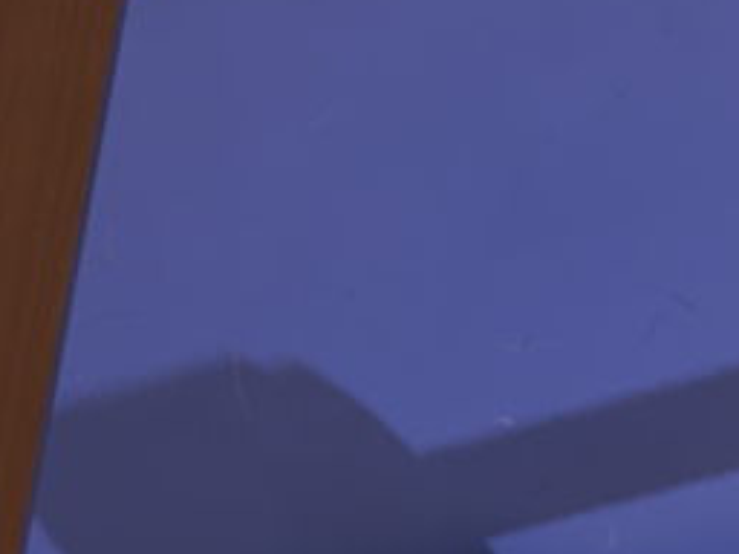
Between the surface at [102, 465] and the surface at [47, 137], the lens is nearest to the surface at [102, 465].
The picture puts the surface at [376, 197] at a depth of 0.210 meters.
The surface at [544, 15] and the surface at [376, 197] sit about 0.040 meters from each other.
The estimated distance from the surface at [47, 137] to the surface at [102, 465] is 0.805 meters.
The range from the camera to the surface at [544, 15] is 0.200 meters.
